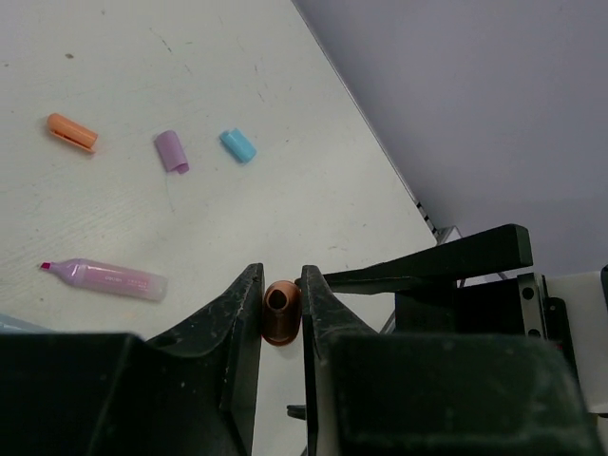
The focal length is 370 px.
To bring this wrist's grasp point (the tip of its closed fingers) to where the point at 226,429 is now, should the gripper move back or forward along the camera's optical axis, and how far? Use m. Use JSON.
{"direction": "back", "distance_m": 0.061}

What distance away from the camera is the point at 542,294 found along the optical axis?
18.9cm

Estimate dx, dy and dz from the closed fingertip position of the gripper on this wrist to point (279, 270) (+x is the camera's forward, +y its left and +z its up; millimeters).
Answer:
(308, 16, -31)

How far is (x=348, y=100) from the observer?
2.094 ft

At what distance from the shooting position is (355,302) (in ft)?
1.73

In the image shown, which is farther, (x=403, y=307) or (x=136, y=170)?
(x=136, y=170)

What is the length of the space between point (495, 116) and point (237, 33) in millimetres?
416

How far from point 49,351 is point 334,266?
0.49 m

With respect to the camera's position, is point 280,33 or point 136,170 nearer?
point 136,170

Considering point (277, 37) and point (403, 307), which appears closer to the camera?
point (403, 307)

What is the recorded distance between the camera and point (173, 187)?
39.9 cm

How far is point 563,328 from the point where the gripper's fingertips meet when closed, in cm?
14.9

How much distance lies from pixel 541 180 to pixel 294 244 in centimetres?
42.8

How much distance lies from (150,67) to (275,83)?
0.602 ft

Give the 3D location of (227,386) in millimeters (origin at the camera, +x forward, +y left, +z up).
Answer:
(88, 17, -37)

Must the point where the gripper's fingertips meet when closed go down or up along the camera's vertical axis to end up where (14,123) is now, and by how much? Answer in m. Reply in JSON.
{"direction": "up", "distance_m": 0.111}

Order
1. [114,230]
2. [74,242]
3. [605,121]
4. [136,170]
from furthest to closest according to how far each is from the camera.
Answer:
[605,121]
[136,170]
[114,230]
[74,242]

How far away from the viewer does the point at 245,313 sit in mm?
105

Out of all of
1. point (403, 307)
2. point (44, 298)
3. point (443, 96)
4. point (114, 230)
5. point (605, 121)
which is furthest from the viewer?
point (443, 96)

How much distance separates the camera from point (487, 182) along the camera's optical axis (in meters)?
0.65

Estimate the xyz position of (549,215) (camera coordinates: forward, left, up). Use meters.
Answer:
(0.621, -0.425, 0.028)

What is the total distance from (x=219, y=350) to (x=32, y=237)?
0.31 m

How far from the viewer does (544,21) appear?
0.49 meters

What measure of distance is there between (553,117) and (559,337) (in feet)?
1.60

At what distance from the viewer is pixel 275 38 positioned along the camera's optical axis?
0.56m

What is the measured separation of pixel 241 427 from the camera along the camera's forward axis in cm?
10.8

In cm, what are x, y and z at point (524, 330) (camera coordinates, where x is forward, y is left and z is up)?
(18.4, -11.4, -4.9)
